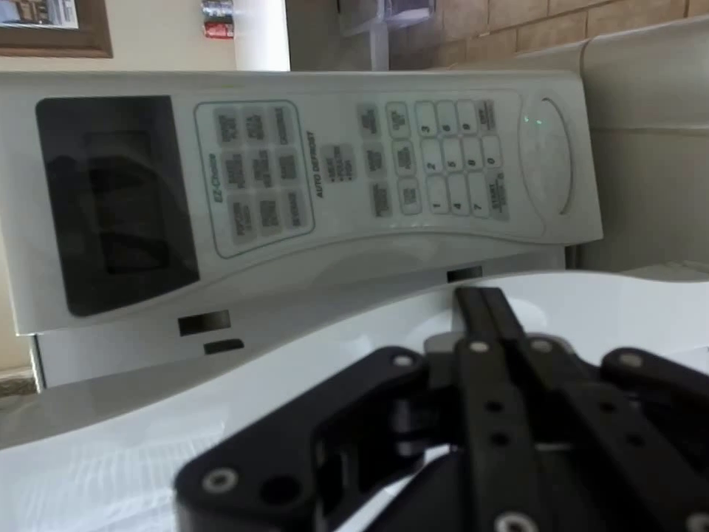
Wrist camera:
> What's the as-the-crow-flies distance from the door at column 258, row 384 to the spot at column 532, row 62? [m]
My estimate is 0.299 meters.
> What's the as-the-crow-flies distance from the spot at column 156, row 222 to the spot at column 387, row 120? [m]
My estimate is 0.116 meters.
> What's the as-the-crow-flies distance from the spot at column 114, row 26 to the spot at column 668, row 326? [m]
My estimate is 2.576 meters.
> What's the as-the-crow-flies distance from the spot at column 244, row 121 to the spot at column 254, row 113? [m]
My estimate is 0.006 meters.
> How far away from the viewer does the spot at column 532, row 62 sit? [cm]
Its depth is about 36.2 centimeters.
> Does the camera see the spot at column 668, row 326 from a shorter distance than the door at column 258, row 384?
No.
